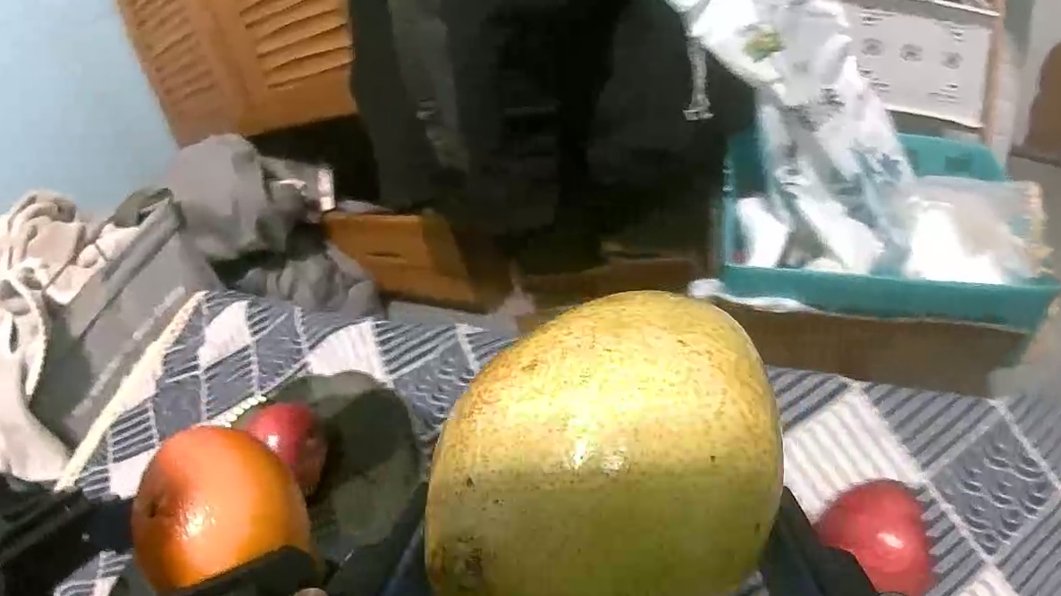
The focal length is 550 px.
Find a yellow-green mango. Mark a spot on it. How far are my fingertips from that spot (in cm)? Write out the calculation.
Where the fingertips would meet: pixel (606, 506), depth ≈ 12.9 cm
Yellow-green mango: pixel (603, 483), depth ≈ 8.0 cm
Ahead = object depth - fingertip depth = 8.0 - 12.9 = -4.9 cm
Right of the fingertips ≈ -0.1 cm
Down from the fingertips ≈ -1.7 cm
Distance = sqrt(ahead^2 + right^2 + down^2) = sqrt((-4.9)^2 + (-0.1)^2 + (-1.7)^2) = 5.2 cm
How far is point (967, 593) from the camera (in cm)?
25.0
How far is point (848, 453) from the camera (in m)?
0.314
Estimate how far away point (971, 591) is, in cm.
25.1
